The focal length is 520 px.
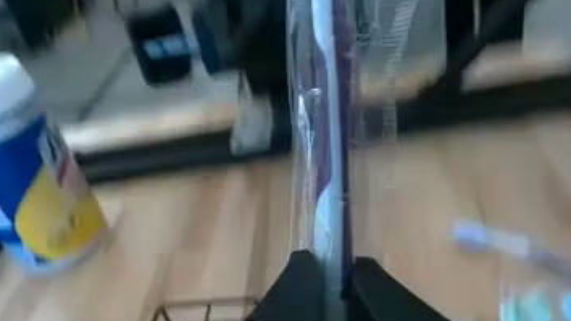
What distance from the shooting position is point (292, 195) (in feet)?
1.90

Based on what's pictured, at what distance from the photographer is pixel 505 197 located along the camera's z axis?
1.646 ft

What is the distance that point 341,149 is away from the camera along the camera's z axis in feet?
0.36

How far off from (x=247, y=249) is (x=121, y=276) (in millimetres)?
134

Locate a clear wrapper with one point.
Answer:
(325, 102)

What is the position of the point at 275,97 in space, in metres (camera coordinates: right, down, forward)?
(-0.012, -0.073, 0.617)

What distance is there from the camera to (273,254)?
0.51m

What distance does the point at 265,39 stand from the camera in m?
0.41

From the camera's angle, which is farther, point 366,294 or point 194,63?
point 194,63

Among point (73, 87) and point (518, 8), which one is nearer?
point (518, 8)

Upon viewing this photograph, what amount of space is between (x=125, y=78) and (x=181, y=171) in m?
2.61

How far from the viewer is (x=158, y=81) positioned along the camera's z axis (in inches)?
17.67

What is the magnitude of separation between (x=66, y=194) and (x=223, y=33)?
0.26 meters

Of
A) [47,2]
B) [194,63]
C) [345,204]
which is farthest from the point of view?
[47,2]

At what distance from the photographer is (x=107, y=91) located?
9.833 feet

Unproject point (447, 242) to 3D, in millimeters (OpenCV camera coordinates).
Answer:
(147, 75, 470)

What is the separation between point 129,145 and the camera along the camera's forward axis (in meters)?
0.72

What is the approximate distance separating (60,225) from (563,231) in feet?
1.59

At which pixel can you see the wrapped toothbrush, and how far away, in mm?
(326, 250), 104 mm
